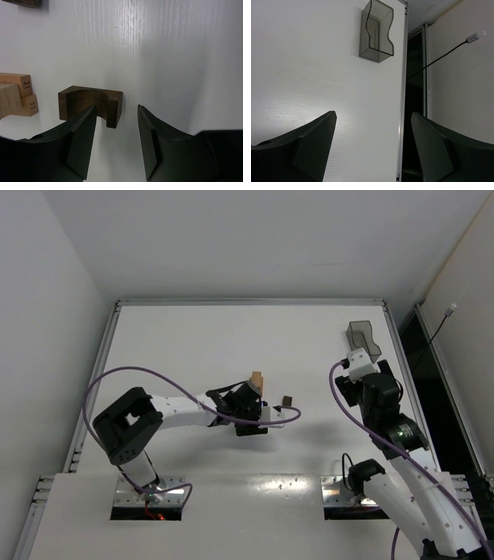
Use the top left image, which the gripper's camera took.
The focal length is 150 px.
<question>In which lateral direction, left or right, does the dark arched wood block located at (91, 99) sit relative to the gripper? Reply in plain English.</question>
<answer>To reach the dark arched wood block located at (91, 99), the hand has to go left.</answer>
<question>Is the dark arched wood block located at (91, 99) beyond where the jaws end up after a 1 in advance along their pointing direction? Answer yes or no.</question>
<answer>No</answer>
